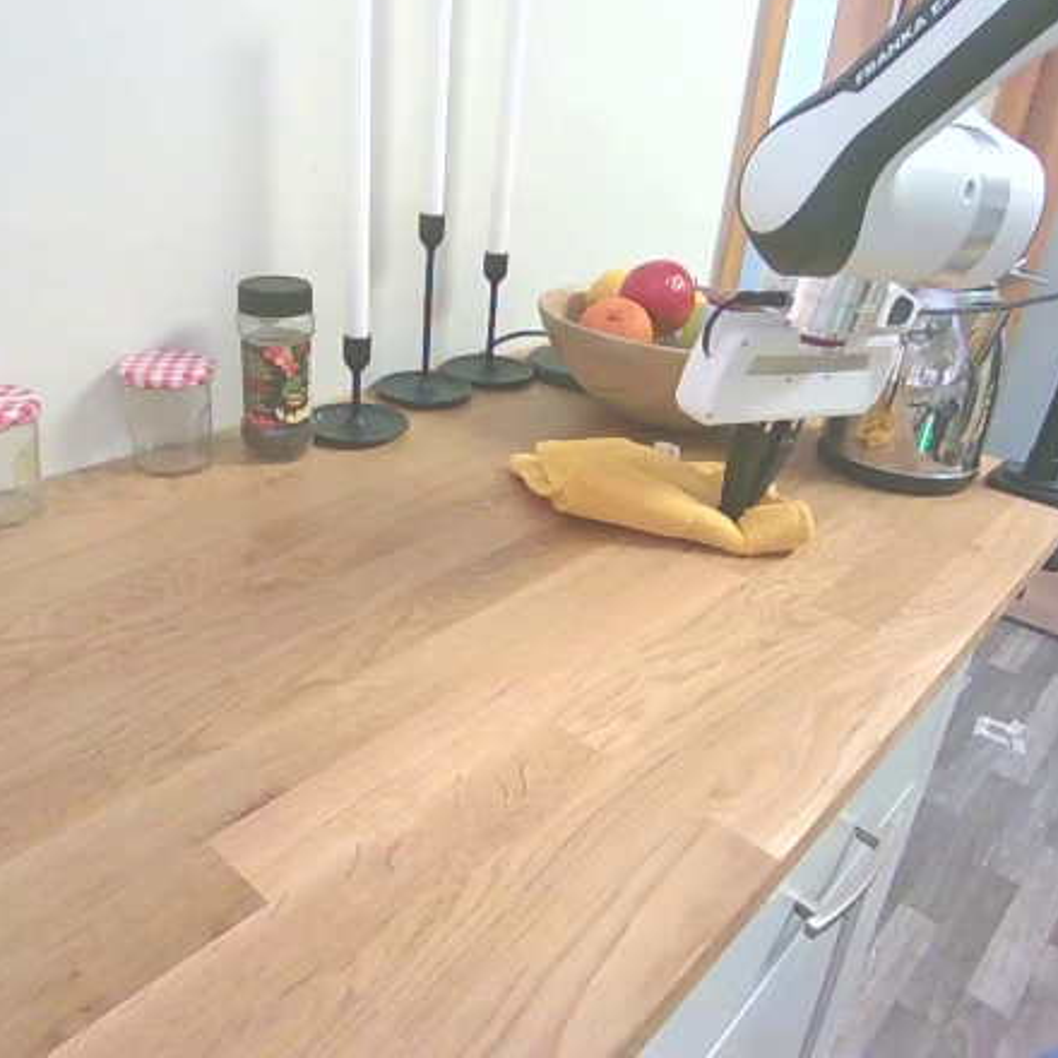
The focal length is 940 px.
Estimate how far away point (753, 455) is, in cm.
73.2
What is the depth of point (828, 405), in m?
0.74
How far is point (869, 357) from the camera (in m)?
0.74
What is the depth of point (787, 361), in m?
0.69
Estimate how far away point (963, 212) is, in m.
0.54
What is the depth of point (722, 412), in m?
0.68
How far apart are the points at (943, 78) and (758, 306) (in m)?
0.22
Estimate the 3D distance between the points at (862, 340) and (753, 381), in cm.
10.0
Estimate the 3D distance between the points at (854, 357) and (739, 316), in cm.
13.4
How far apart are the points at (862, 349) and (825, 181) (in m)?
0.26
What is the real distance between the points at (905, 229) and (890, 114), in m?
0.08
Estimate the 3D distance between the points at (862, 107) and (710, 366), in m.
0.20
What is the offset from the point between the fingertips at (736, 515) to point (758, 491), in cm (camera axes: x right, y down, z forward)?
1.1, -2.0, -1.9
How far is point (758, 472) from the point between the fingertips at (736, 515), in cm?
4.9
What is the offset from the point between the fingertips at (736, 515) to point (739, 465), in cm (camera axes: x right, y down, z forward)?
-0.8, -4.1, -2.9
